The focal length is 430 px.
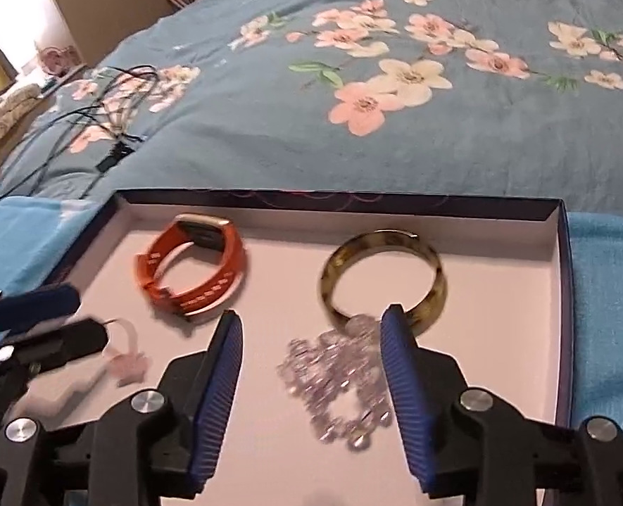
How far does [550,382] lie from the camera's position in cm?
15.1

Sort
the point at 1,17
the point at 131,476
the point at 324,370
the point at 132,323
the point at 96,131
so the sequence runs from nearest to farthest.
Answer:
1. the point at 131,476
2. the point at 324,370
3. the point at 132,323
4. the point at 96,131
5. the point at 1,17

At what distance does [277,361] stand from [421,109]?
31.7 cm

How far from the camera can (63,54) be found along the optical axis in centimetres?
201.1

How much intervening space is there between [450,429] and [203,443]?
4.7cm

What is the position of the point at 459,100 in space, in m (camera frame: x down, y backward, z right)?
(-0.156, -0.411, 0.155)

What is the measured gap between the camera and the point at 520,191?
1.077ft

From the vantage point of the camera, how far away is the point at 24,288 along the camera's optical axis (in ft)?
0.977

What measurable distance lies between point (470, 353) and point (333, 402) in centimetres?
6.3

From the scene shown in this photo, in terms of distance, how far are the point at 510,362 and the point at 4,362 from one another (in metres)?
0.203

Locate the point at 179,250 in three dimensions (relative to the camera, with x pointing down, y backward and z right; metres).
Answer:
(-0.001, -0.278, -0.087)

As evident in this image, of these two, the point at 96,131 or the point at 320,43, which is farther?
the point at 96,131

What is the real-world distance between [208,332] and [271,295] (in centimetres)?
4.0

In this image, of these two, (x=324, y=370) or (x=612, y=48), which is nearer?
(x=324, y=370)

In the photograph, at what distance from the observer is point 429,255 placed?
21.0cm

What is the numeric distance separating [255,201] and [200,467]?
7.65 inches

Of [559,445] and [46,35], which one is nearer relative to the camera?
[559,445]

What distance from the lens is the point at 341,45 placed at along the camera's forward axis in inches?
20.72

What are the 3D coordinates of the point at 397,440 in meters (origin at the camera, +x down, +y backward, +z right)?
(0.076, -0.160, 0.034)

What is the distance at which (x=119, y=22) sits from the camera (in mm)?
2193

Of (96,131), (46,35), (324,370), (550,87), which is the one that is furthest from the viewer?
(46,35)

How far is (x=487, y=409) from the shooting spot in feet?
0.246

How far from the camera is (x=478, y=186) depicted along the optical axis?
346 mm
